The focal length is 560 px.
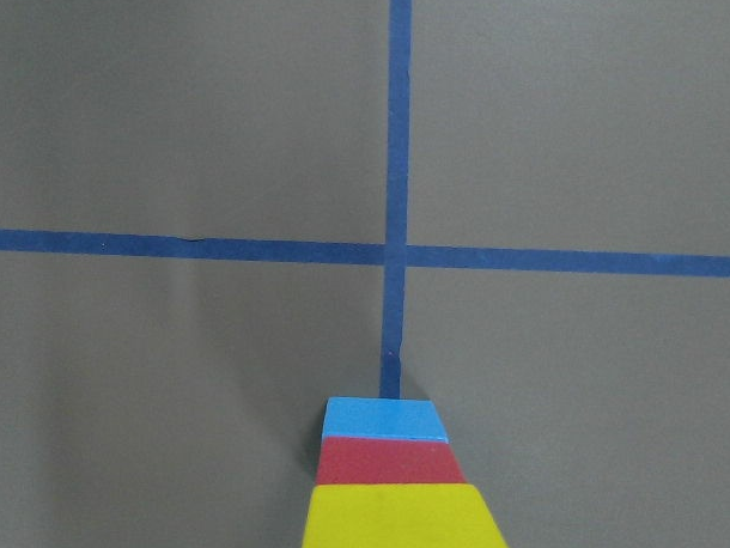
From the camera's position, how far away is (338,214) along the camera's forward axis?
259 millimetres

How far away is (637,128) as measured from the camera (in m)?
0.26

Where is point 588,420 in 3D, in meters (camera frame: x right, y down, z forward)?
(0.108, 0.071, 0.269)

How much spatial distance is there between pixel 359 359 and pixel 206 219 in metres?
0.10

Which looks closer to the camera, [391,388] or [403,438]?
[403,438]

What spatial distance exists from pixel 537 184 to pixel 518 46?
64 millimetres

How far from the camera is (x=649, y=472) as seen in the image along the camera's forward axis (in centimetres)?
27.2

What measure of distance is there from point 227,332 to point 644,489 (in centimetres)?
21.6

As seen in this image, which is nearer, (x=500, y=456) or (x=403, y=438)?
(x=403, y=438)

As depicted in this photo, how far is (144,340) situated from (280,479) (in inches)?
3.68

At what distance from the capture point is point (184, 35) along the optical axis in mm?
252

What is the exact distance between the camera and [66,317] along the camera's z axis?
26.1 cm

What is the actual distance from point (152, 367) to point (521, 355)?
0.577 feet

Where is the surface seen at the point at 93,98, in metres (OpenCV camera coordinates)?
(-0.124, -0.081, 0.253)

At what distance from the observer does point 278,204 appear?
25.9 cm

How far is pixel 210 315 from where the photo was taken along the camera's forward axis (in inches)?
10.32

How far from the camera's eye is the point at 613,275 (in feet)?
0.86

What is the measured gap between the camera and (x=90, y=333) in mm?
262

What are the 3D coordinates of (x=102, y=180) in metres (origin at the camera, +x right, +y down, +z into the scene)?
(-0.122, -0.044, 0.256)

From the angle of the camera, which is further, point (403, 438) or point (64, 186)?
point (64, 186)

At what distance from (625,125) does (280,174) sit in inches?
6.35
